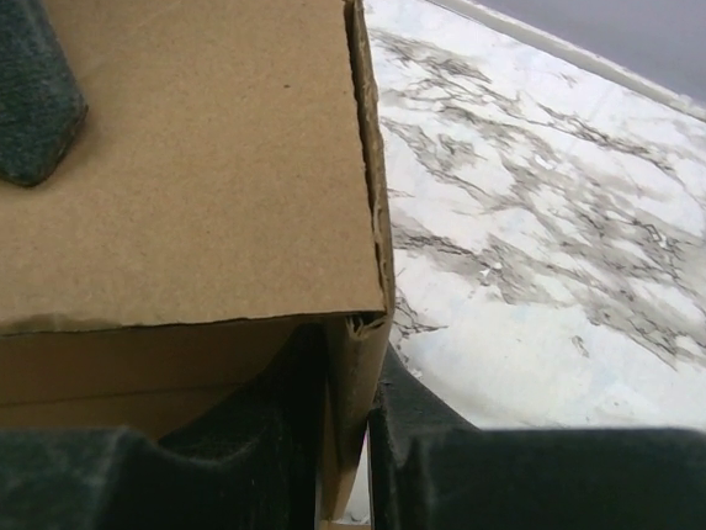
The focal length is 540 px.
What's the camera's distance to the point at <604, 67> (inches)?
17.2 in
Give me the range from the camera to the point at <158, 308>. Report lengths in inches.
2.6 in
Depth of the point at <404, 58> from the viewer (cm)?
41.0 cm
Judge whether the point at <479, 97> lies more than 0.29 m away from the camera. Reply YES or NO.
YES
